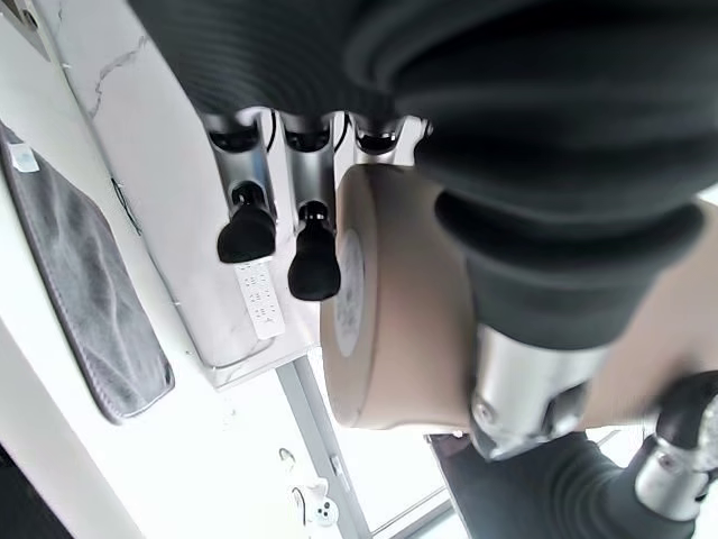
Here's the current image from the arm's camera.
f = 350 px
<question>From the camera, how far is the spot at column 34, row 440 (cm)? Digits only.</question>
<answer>22.1</answer>
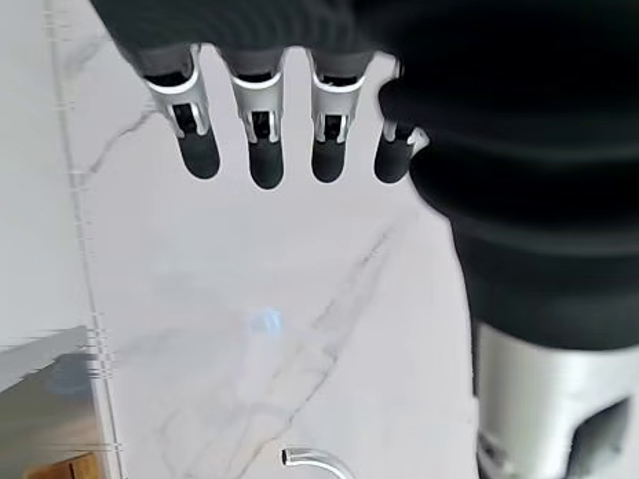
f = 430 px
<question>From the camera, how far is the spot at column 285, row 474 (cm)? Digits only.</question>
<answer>62.8</answer>
